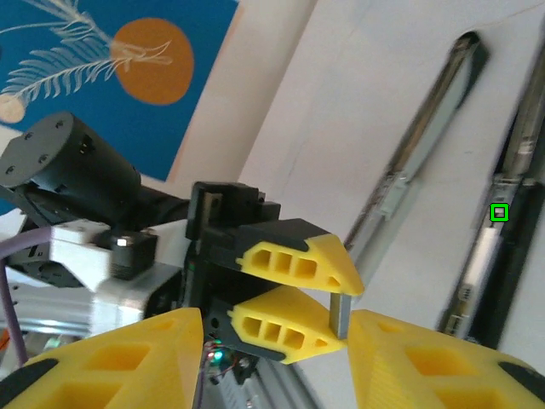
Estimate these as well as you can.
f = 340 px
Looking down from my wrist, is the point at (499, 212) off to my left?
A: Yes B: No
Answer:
B
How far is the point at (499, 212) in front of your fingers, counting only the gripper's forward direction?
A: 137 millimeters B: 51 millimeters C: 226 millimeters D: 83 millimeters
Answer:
A
